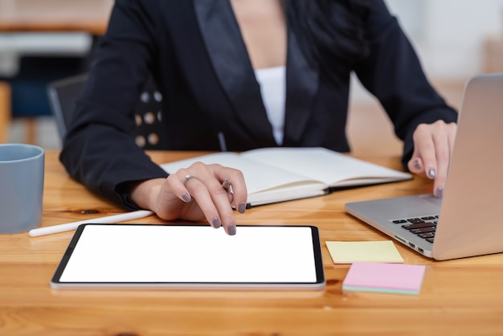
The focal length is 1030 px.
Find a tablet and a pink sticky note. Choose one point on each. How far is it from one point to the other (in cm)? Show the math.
Tablet: at (193, 257), depth: about 96.5 cm
Pink sticky note: at (384, 277), depth: about 92.6 cm
Difference across the image: about 17.4 cm
Depth difference = 96.5 - 92.6 = 3.9 cm
Distance = sqrt(difference across the image^2 + depth difference^2) = sqrt(17.4^2 + 3.9^2) = 17.8 cm
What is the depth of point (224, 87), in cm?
148.3
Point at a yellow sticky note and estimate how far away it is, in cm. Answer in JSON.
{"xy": [363, 252], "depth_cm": 99.0}
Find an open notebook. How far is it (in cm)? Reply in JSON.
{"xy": [296, 171], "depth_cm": 123.0}
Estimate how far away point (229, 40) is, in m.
1.483
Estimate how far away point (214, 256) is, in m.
0.967
